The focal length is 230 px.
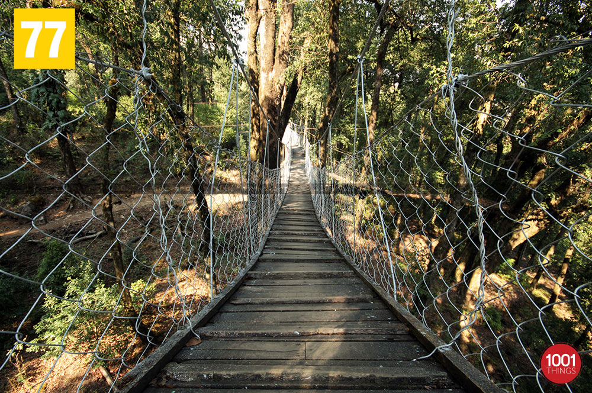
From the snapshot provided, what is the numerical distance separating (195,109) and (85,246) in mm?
8265

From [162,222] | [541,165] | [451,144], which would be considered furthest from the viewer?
[451,144]

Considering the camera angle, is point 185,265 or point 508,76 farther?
point 185,265

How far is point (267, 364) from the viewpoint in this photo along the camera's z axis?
1106mm

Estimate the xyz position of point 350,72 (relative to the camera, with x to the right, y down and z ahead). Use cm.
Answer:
(196, -444, 841)

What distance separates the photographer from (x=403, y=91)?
9969mm

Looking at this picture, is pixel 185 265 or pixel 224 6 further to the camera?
pixel 185 265

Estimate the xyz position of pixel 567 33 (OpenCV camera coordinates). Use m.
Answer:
(3.66, -2.20, 3.16)

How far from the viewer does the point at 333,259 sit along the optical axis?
245 centimetres

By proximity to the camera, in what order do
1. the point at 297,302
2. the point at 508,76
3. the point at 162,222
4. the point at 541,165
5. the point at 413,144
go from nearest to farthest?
the point at 162,222
the point at 297,302
the point at 508,76
the point at 541,165
the point at 413,144

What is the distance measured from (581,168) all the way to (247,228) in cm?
605

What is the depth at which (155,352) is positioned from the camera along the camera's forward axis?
109cm

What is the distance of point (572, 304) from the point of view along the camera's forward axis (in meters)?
7.49

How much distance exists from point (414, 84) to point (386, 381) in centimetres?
1095

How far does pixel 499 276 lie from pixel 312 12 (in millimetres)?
13542

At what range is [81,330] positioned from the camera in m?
3.84

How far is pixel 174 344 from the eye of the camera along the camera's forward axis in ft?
3.66

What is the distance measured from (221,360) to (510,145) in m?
11.4

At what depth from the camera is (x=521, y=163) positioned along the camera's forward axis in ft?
17.7

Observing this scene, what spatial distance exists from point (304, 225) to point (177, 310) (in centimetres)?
390

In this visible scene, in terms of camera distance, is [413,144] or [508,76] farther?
[413,144]

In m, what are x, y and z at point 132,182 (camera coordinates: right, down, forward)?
(-6.62, -0.56, 9.52)

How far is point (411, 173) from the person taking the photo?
7.99 m
